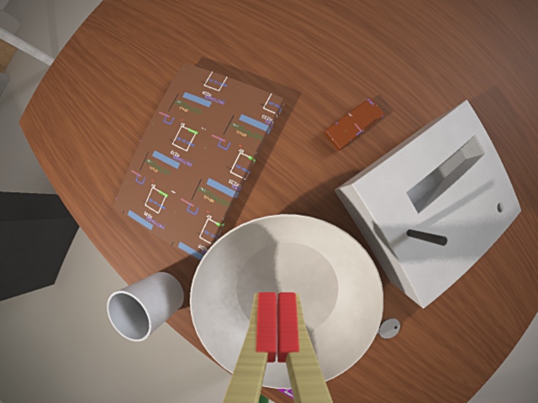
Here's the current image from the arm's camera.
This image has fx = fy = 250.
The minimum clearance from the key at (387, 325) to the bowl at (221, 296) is 0.024m.
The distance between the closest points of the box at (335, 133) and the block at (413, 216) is 0.028m.
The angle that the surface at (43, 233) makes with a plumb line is 0°.
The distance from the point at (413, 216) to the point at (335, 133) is 0.108m.
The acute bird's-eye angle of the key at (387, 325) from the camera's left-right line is 3°.
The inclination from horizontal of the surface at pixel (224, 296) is 44°.
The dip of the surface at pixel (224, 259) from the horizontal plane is 55°.
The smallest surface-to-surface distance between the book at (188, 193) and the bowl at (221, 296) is 0.018m.
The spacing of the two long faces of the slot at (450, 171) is 0.018m.
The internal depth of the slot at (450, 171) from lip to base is 0.029m.
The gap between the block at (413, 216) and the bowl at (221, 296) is 0.013m.
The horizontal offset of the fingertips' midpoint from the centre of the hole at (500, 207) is 0.193m.
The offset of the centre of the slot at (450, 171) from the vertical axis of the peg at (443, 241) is 0.058m.
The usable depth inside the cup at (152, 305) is 0.070m.
